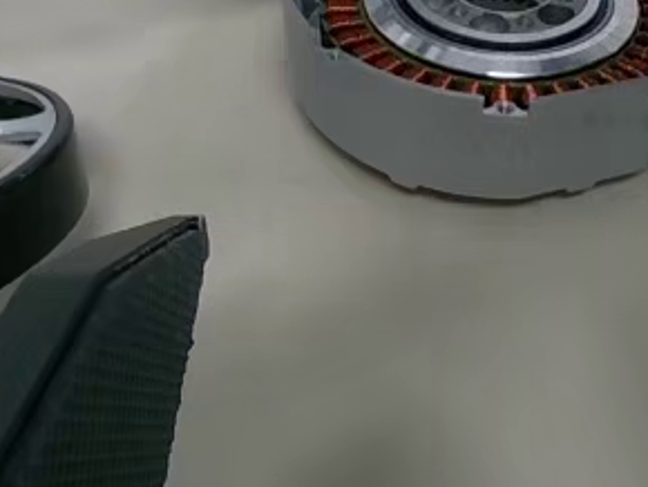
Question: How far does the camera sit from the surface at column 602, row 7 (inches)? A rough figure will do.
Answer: 7 in

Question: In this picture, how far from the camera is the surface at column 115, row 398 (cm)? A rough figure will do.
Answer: 8 cm

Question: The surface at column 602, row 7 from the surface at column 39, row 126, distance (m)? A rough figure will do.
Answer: 0.12 m

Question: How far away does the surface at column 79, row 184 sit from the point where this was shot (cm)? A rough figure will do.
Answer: 16 cm

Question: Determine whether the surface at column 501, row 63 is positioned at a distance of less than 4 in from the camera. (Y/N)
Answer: N

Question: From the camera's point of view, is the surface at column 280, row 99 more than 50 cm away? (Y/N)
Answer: N

